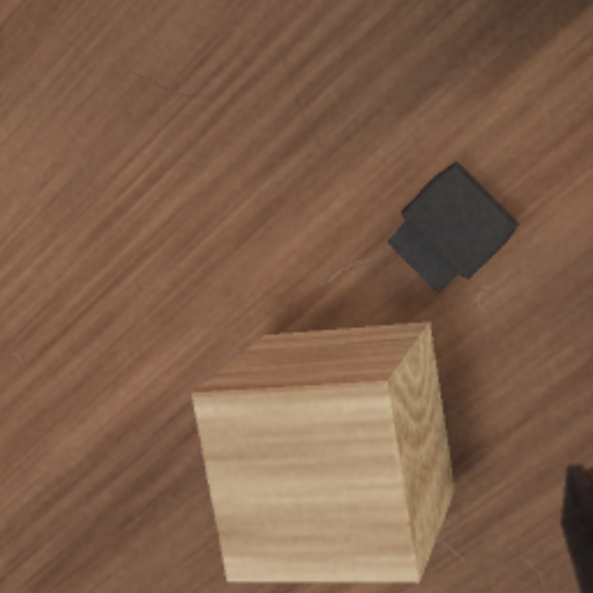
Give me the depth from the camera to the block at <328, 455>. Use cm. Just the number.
22.8

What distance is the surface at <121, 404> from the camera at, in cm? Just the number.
30.9

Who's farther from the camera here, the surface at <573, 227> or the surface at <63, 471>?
surface at <63, 471>

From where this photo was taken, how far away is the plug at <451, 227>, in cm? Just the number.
24.8

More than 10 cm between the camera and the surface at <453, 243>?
Yes.

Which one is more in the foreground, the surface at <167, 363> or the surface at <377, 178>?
surface at <377, 178>

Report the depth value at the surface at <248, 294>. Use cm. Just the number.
28.3

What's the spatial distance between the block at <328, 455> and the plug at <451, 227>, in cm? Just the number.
7.1

